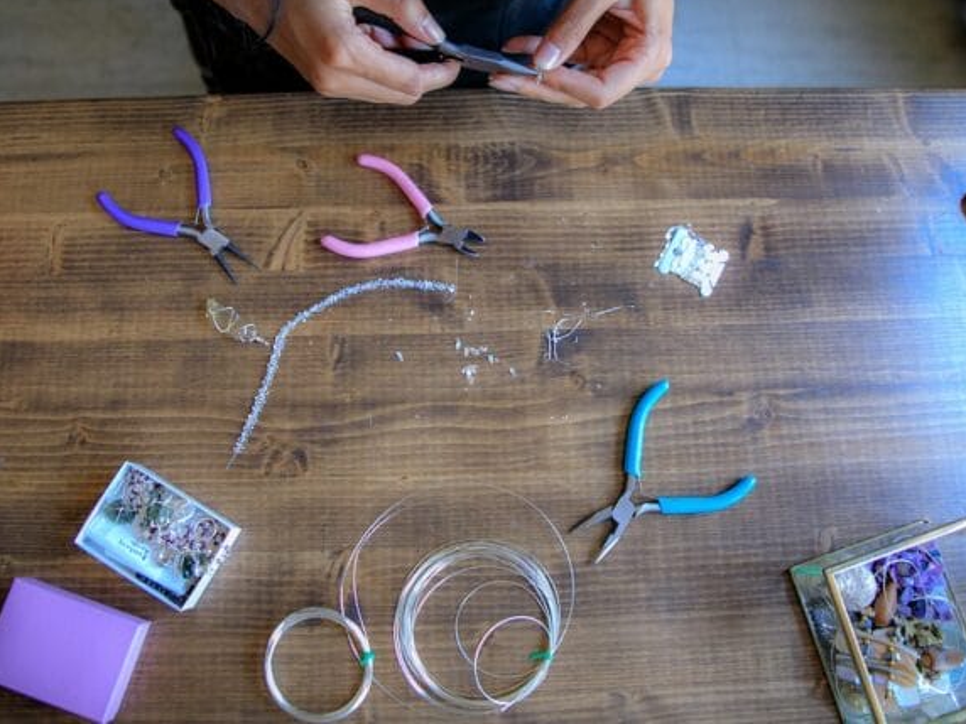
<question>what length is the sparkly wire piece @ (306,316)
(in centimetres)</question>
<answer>18.9 cm</answer>
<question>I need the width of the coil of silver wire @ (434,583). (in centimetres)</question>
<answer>11.4 cm</answer>
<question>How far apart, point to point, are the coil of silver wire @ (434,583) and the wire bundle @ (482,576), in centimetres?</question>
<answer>3.3 cm</answer>
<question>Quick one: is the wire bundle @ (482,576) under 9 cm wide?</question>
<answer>No</answer>
